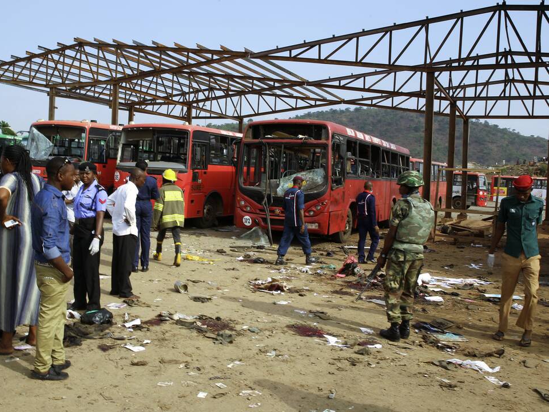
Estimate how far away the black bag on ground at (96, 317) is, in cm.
553.9
